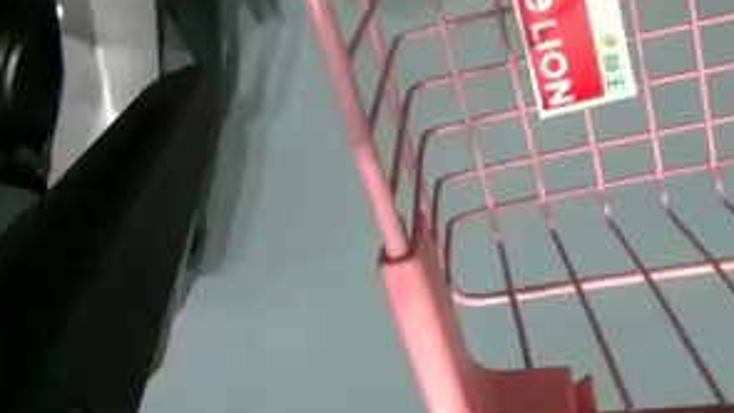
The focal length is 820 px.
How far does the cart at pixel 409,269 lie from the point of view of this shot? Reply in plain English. I'd say 23 centimetres.
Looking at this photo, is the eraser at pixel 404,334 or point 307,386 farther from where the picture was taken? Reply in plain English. I don't see an eraser.
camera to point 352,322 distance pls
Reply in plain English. I'd say 118 centimetres.
